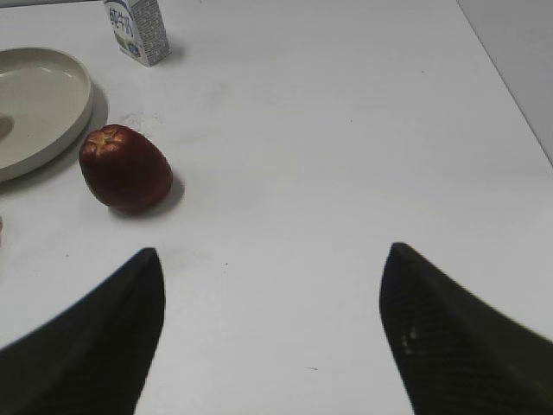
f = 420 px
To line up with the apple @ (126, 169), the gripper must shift left.
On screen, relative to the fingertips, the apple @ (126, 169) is higher.
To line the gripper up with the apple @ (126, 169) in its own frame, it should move 12.2 centimeters to the left and 6.0 centimeters down.
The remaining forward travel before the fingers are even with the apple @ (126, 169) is 24.3 centimeters.
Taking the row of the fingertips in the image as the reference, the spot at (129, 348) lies below it.
